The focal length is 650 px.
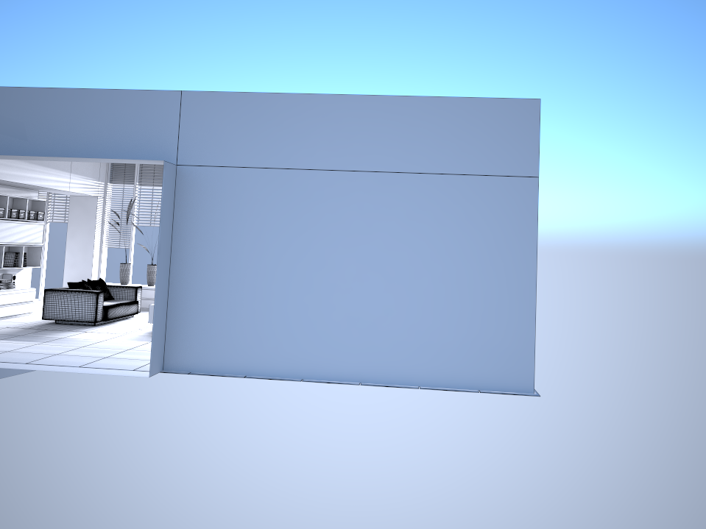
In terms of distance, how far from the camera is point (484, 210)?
6763 mm

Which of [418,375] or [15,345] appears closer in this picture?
[418,375]

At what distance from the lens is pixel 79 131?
7170 millimetres

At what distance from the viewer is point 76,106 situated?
7169 mm

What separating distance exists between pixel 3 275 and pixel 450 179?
8.59m

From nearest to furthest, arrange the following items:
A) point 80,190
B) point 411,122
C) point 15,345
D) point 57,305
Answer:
1. point 411,122
2. point 15,345
3. point 57,305
4. point 80,190

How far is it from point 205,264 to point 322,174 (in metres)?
1.60

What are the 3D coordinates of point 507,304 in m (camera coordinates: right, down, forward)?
(1.60, 0.42, 6.76)

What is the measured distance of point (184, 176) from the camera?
7067 millimetres

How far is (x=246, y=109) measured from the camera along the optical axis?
6985 mm

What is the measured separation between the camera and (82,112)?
716cm

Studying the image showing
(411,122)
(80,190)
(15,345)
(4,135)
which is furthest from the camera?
(80,190)

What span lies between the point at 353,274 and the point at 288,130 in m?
1.70

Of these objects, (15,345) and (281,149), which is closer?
(281,149)

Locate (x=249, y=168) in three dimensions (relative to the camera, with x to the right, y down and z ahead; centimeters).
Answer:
(-112, -104, 699)

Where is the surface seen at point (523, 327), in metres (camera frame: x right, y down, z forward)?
(1.75, 0.64, 6.75)

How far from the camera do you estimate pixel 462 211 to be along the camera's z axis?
679 cm

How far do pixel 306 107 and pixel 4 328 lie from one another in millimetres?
5975

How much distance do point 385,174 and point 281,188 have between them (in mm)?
1130

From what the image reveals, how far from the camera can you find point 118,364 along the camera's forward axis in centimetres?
736

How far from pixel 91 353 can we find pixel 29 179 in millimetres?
4527

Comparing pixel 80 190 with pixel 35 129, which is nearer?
pixel 35 129

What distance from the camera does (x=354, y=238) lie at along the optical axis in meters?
6.90
